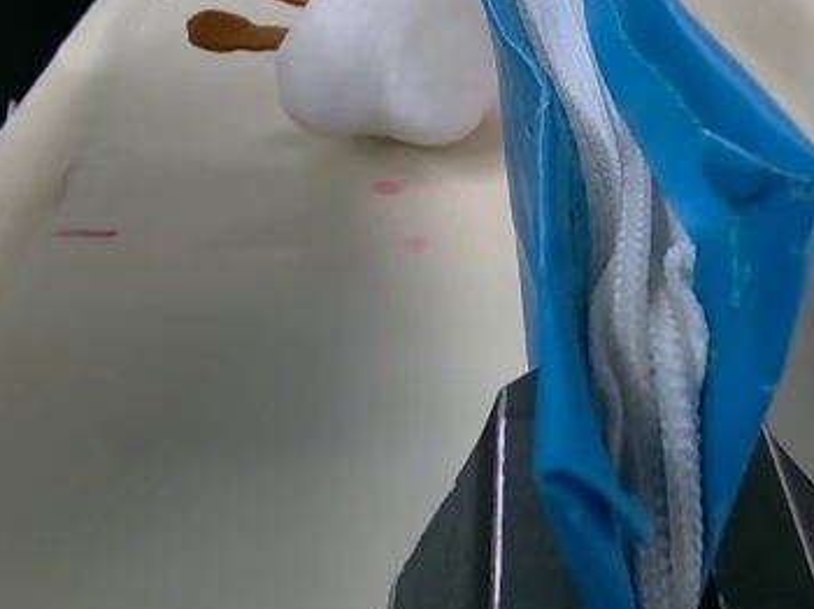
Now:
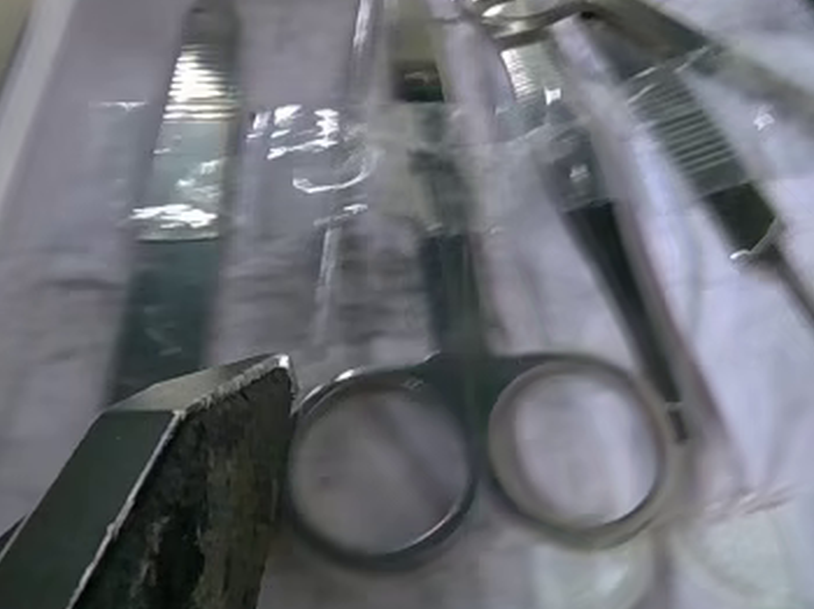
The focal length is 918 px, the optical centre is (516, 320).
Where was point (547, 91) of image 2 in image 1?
hidden
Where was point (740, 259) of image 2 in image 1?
hidden
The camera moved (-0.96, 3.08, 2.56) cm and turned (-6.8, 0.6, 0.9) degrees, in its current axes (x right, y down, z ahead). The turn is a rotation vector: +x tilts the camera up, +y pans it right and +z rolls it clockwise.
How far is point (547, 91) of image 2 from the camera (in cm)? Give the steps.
Match in image 1: hidden, so can't triangulate
Depth ≈ 15.5 cm
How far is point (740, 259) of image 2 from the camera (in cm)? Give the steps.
Match in image 1: hidden, so can't triangulate
Depth ≈ 12.6 cm
